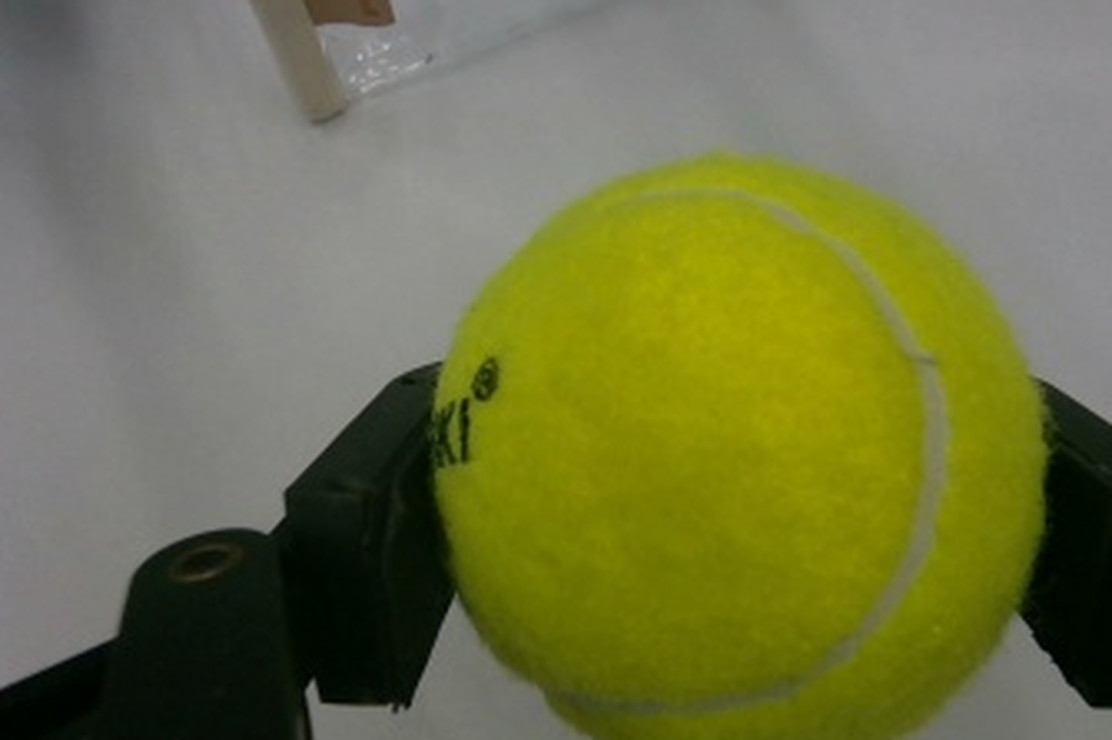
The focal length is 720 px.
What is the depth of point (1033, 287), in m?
0.171
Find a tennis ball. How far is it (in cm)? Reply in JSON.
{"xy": [738, 426], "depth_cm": 5.9}
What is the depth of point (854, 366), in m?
0.060
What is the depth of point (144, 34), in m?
0.194
